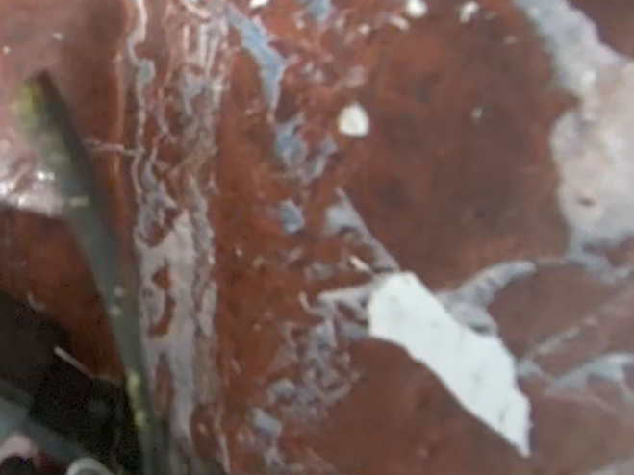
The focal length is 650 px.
- the spot at pixel <333, 183> z distance from camera: 92 millimeters
- the spot at pixel <21, 202> distance from lens: 88 millimeters
- Distance (the spot at pixel <382, 139>, the spot at pixel <413, 157>): 4 millimeters
